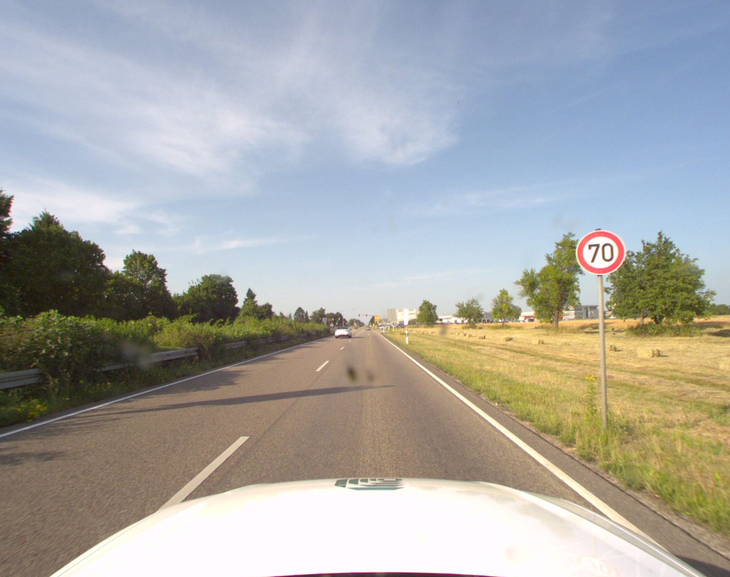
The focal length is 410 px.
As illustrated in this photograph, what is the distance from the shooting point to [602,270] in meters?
5.53

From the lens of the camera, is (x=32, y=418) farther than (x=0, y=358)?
No

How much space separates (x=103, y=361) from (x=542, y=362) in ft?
55.0

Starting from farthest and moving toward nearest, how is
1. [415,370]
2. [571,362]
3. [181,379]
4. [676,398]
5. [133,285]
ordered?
[133,285]
[571,362]
[415,370]
[181,379]
[676,398]

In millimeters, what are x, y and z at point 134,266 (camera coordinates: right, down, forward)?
(-27276, -2461, 48663)

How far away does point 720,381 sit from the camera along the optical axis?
11.0m

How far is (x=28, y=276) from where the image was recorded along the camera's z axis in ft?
102

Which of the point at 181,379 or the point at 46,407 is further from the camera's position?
the point at 181,379

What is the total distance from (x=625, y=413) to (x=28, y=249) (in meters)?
39.5

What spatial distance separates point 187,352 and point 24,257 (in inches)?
1027

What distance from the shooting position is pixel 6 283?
30.1 m

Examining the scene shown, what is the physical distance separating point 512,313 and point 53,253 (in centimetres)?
6304

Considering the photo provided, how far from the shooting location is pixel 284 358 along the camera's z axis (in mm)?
19012

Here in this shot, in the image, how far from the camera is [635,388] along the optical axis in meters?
10.9

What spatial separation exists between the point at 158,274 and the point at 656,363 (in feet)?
158

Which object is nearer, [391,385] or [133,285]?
[391,385]

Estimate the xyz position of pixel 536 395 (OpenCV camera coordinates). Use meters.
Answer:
(3.58, 2.21, 8.45)

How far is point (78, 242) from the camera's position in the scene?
113ft

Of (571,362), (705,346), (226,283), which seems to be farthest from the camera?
(226,283)

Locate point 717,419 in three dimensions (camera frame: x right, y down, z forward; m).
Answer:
(6.13, 2.26, 7.00)

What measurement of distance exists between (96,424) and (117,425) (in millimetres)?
493

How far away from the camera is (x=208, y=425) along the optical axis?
6.14 m

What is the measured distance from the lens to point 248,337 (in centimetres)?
2198
